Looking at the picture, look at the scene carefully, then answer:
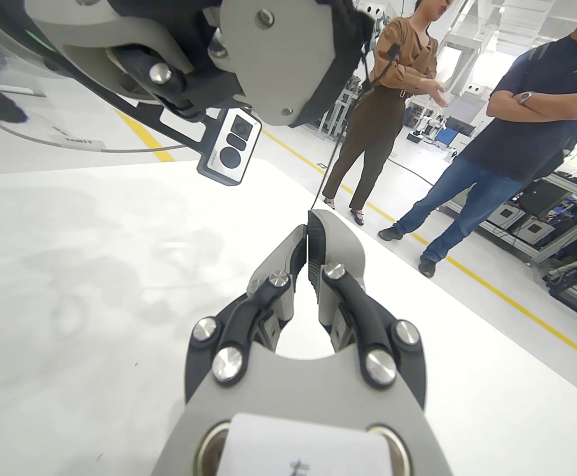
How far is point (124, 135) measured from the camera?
1575 millimetres

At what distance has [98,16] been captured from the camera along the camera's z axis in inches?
2.67

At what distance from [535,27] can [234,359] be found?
649.5cm

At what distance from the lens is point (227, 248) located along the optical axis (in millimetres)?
290

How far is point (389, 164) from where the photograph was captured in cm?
372.8

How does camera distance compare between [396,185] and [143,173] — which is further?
[396,185]

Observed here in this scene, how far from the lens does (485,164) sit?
1.19m

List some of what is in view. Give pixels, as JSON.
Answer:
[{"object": "thin black zip tie", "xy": [322, 179]}]

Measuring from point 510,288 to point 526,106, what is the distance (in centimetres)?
167.1

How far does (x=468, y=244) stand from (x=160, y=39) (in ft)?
9.36

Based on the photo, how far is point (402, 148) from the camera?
4732 mm

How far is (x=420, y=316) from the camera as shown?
12.60 inches

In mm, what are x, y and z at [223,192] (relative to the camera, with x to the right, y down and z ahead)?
(-158, -58, 386)

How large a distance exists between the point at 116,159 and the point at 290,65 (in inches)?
70.97

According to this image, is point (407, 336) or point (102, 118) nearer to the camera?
point (407, 336)

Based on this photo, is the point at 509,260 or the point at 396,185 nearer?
the point at 509,260

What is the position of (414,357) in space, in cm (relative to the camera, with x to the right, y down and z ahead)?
(3.3, 4.1, 6.1)

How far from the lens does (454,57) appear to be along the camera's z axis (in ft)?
14.21
